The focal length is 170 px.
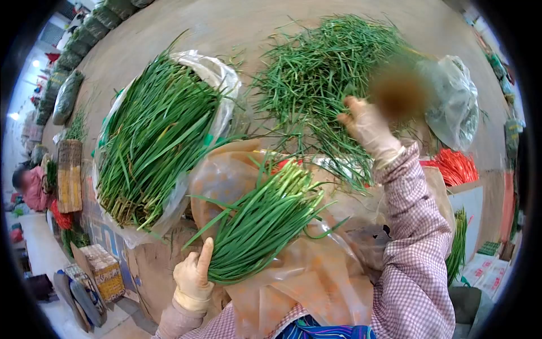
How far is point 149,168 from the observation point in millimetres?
329

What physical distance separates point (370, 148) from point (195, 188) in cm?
30.5

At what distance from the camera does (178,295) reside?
0.253 m

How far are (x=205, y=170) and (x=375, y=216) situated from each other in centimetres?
47.3

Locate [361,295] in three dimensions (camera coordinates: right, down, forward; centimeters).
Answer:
(13.3, 17.3, 16.6)

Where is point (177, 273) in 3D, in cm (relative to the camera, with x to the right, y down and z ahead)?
(-16.8, 19.3, 25.5)

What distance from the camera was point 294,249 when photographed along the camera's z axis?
0.280 m

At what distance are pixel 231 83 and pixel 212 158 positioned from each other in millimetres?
245

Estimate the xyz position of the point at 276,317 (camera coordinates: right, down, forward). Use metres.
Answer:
(0.013, 0.185, 0.161)

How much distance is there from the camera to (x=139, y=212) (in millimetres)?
359

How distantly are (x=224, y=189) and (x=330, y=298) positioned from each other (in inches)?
9.20

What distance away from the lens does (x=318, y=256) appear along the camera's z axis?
228 millimetres

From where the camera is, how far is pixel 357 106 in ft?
0.919

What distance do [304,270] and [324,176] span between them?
43.6cm

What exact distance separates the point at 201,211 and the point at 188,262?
109mm

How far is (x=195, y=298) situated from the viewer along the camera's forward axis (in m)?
0.239

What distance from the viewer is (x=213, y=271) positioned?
0.865 feet

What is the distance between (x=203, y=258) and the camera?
0.257 meters
